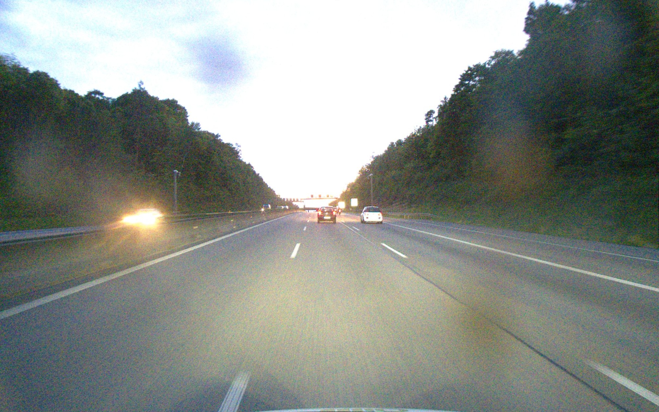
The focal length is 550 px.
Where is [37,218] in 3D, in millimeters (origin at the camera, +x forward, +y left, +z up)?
(56628, 30387, -1583)

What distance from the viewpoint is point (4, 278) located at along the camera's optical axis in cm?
901

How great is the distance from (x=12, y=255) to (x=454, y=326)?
23.9 ft

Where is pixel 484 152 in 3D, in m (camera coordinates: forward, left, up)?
(69.42, -18.72, 5.93)

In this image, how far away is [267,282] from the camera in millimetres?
11007

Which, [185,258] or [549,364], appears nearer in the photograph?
[549,364]

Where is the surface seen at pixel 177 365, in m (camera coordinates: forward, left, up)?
(5.32, 1.52, -1.49)

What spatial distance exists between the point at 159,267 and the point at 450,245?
1178cm

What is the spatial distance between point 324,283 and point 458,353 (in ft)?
17.2

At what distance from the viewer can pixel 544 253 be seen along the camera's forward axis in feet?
60.0

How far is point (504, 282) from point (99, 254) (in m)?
9.17

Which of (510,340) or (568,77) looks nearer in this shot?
(510,340)

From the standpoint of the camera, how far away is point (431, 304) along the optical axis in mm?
8708

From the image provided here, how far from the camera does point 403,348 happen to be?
19.7ft

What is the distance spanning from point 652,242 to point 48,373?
78.5ft

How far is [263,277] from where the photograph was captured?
38.3 feet

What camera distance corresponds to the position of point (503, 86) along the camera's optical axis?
57.0 meters

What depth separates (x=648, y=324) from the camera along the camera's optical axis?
7.28m

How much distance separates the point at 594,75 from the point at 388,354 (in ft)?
164

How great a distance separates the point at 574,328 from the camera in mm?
7010

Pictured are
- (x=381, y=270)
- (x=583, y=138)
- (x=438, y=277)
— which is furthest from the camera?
(x=583, y=138)

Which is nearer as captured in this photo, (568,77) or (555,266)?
(555,266)

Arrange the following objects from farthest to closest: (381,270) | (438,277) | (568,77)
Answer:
(568,77), (381,270), (438,277)
